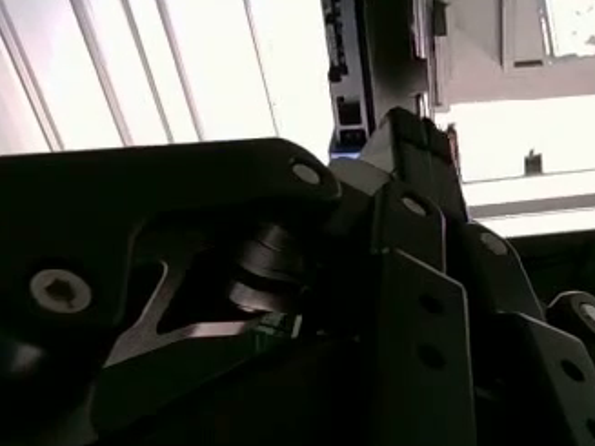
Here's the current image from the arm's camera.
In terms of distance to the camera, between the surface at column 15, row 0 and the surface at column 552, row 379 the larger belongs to the surface at column 15, row 0.
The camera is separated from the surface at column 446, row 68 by 12.2in.
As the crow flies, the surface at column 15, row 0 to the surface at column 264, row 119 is 4.9in.
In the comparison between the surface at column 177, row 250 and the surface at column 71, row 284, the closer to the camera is the surface at column 71, row 284.
